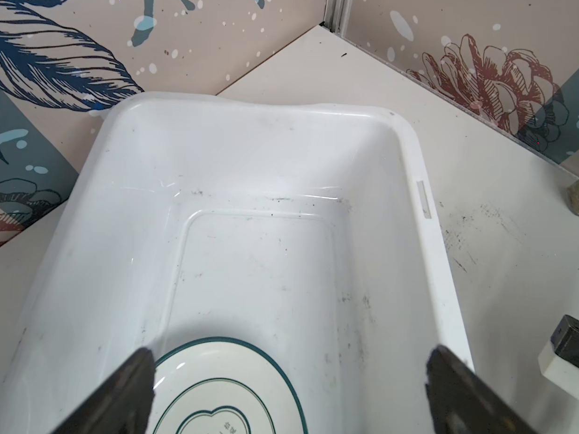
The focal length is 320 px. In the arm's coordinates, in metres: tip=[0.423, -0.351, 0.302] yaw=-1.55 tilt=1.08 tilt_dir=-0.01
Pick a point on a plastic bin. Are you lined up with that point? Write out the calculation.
Plastic bin: at (280, 159)
Where the gripper would land if lowered vertically: (274, 403)
Error right in the image ≈ 0.004 m
Error up in the image ≈ 0.233 m
Image right, in the arm's axes = (cos(yaw), sin(yaw)) = (cos(-1.55), sin(-1.55)) = (0.021, -1.000)
Image up, in the arm's axes = (-sin(yaw), cos(yaw)) = (1.000, 0.021)
Move = error right × image right + error up × image up = 0.004 × (0.021, -1.000) + 0.233 × (1.000, 0.021) = (0.233, 0.001) m
Target = tip + move = (0.423, -0.351) + (0.233, 0.001) = (0.656, -0.350) m
Length of the move = √(0.233² + 0.001²) = 0.233 m
Lined up (within 0.02 m)? 0.233 ≥ 0.02, so no
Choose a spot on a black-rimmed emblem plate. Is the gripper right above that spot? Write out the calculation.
Black-rimmed emblem plate: at (226, 407)
Where the gripper would land if lowered vertically: (274, 403)
Error right in the image ≈ -0.046 m
Error up in the image ≈ -0.003 m
Image right, in the arm's axes = (cos(yaw), sin(yaw)) = (cos(-1.55), sin(-1.55)) = (0.021, -1.000)
Image up, in the arm's axes = (-sin(yaw), cos(yaw)) = (1.000, 0.021)
Move = error right × image right + error up × image up = -0.046 × (0.021, -1.000) + (-0.003) × (1.000, 0.021) = (-0.004, 0.046) m
Target = tip + move = (0.423, -0.351) + (-0.004, 0.046) = (0.419, -0.305) m
Length of the move = √((-0.004)² + 0.046²) = 0.046 m
Lined up (within 0.02 m)? 0.046 ≥ 0.02, so no
